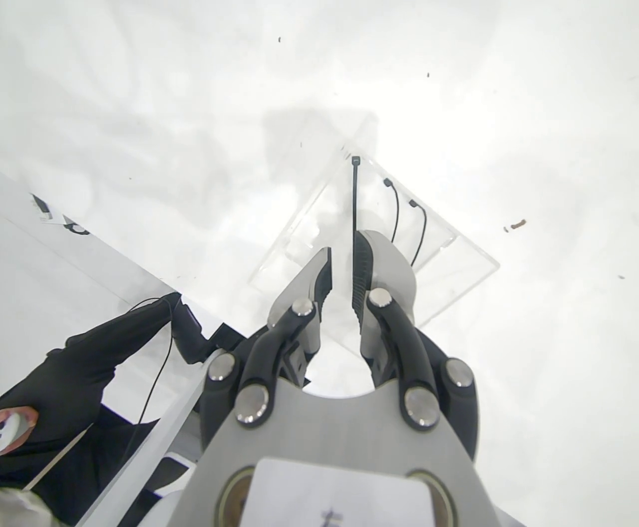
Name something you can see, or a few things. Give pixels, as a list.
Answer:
- zip tie [356, 199]

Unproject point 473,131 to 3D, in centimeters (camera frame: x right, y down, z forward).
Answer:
(7.3, -6.3, 12.0)

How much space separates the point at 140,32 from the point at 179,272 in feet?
0.498

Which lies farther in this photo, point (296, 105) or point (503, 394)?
point (503, 394)

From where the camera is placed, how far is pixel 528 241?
138mm

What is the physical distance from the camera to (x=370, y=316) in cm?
8.3

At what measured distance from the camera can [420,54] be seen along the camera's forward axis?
11.1 centimetres

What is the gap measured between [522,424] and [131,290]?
1.465m

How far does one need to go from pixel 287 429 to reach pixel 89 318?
177.2 cm

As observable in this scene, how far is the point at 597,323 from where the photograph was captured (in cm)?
15.3

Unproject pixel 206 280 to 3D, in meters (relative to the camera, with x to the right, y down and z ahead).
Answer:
(-0.107, 0.028, 0.180)

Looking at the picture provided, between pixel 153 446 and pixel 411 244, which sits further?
pixel 153 446

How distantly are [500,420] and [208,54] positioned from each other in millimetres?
348

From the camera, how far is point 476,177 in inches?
5.06

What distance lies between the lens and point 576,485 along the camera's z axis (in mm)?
223

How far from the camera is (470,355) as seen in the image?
17.7 centimetres

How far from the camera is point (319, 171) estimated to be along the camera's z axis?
0.138 meters

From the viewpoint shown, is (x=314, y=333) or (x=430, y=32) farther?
(x=430, y=32)
